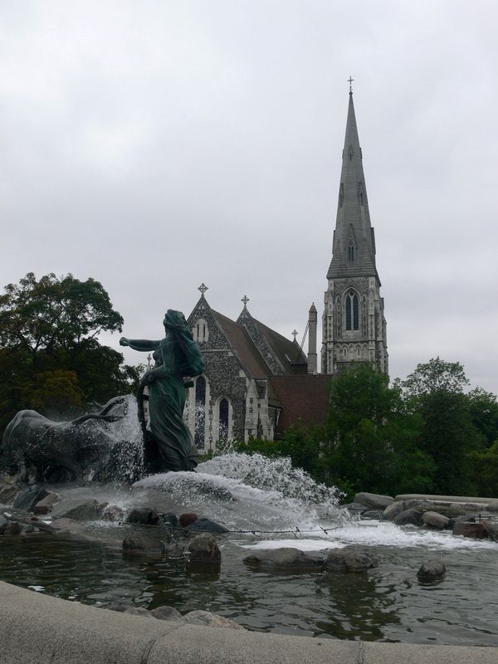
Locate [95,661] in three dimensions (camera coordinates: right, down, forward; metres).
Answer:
(-0.74, 1.59, 3.06)

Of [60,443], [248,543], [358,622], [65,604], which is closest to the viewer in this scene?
[65,604]

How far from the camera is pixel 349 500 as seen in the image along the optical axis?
794 inches

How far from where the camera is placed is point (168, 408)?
13.8 metres

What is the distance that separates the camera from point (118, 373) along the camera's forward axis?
39.3m

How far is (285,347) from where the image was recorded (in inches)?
2157

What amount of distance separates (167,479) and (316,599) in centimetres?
744

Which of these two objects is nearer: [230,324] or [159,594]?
[159,594]

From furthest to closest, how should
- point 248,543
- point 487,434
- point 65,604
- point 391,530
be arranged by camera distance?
point 487,434
point 391,530
point 248,543
point 65,604

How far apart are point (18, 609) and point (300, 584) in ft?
11.1

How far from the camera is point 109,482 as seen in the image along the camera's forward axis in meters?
14.1

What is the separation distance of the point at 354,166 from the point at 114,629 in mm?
66634

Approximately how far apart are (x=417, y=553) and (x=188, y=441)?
661cm

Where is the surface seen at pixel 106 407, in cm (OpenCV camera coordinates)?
(-357, 190, 1587)

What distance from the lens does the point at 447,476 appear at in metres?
34.0

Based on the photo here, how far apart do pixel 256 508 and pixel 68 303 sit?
29.1 m

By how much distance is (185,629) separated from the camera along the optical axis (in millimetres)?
3246

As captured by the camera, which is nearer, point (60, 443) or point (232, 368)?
point (60, 443)

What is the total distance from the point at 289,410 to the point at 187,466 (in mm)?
28964

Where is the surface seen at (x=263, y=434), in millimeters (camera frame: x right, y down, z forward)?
(920, 6490, 40062)

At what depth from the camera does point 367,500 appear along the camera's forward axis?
16812 millimetres

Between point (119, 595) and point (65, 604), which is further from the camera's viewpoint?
point (119, 595)

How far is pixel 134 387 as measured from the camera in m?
40.8
